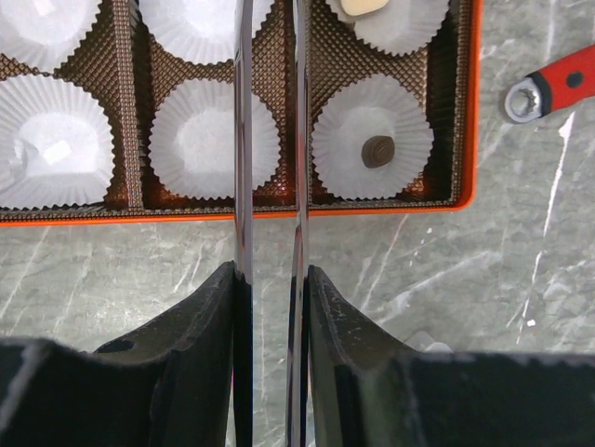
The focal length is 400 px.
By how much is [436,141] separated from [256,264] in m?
0.159

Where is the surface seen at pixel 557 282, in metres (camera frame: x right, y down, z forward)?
(0.222, 0.050, 0.342)

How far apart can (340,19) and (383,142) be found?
84 millimetres

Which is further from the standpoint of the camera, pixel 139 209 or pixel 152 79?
pixel 152 79

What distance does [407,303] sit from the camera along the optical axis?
327mm

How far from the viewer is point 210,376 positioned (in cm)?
8.6

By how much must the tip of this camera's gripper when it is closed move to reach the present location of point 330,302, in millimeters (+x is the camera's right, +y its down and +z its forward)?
(17, 2, -46)

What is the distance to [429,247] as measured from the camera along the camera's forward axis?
0.321 m

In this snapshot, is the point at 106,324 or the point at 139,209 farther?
the point at 106,324

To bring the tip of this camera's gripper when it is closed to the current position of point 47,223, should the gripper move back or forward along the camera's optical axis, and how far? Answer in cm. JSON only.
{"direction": "forward", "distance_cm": 7.7}

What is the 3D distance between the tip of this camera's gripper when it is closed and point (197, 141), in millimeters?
161

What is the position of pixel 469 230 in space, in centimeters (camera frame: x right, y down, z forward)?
(13.9, 0.6, 32.4)

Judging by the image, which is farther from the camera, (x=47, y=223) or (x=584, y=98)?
(x=584, y=98)

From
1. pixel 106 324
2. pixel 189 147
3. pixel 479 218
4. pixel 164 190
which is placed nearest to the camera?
pixel 164 190

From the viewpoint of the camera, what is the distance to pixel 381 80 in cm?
26.4

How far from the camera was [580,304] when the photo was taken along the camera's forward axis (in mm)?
348

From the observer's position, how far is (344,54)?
0.273 metres

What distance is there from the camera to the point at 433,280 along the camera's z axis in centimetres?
32.7

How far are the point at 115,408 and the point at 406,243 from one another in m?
0.291

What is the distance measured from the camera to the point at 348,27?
0.265 metres

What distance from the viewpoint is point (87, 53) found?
0.258 m

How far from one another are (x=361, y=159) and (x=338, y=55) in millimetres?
73

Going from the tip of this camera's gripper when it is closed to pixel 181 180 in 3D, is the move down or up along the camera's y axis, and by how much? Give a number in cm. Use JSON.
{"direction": "up", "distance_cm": 4.8}

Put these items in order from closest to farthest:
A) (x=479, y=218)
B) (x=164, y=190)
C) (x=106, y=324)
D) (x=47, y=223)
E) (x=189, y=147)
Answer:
1. (x=47, y=223)
2. (x=164, y=190)
3. (x=189, y=147)
4. (x=106, y=324)
5. (x=479, y=218)

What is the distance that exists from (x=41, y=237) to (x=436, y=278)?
301 mm

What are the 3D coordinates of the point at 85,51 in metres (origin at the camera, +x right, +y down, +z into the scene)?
(-0.138, -0.111, 0.257)

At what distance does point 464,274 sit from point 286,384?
0.559ft
